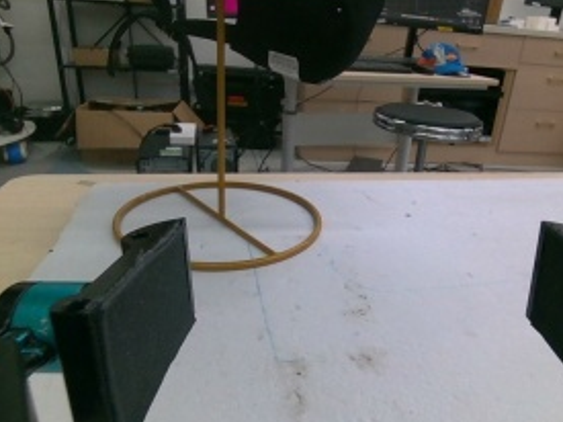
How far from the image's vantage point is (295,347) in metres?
0.23

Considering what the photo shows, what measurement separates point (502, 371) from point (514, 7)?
340.1 centimetres

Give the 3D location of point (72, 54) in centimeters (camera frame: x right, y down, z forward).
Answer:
(-126.7, -95.5, 284.2)

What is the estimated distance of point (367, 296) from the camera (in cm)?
27.3

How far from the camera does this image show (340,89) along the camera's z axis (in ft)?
8.51

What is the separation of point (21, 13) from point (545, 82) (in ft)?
10.74

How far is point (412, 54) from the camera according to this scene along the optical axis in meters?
2.06

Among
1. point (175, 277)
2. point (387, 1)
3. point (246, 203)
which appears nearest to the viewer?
point (175, 277)

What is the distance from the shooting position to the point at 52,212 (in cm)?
42.1

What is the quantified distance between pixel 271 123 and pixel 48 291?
106.66 inches

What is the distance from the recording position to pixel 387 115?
126.8 cm

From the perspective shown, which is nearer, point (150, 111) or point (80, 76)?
point (150, 111)

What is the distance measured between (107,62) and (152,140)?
1.49 m

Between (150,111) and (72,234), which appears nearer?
(72,234)

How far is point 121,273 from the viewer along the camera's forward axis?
77 millimetres

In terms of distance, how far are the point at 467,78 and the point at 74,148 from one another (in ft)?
7.60

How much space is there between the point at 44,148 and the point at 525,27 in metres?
3.06

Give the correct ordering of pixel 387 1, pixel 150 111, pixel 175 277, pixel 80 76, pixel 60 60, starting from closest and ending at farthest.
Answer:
1. pixel 175 277
2. pixel 387 1
3. pixel 150 111
4. pixel 60 60
5. pixel 80 76

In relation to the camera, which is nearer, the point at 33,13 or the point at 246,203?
the point at 246,203

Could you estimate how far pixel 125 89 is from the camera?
3.14 m

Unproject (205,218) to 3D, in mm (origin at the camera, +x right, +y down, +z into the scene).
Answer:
(-61, 6, 373)

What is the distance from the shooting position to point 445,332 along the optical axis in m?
0.24

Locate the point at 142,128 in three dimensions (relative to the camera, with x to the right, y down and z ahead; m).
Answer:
(-0.753, -0.451, 2.510)
